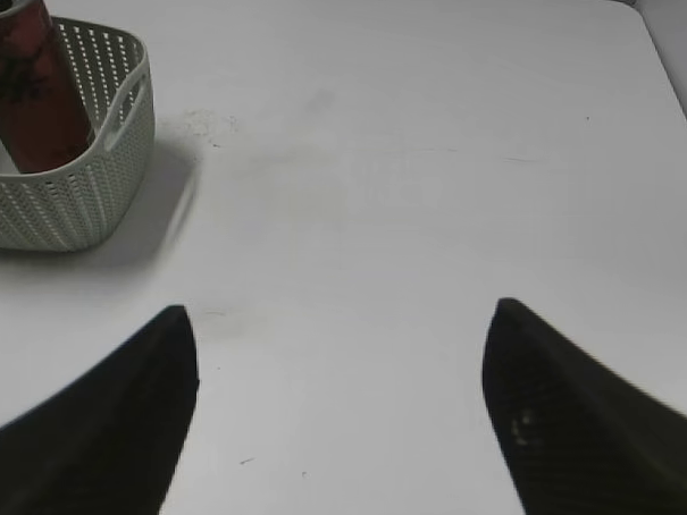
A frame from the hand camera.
Give the pixel coordinates of the basket.
Answer:
(68, 203)
Give the depth of pixel (148, 134) relative to the camera. (Unit: cm)
Answer:
37.8 centimetres
Assess if pixel (131, 145) is at a larger distance from the camera than pixel (137, 471).
Answer:
Yes
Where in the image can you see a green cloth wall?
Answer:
Not found
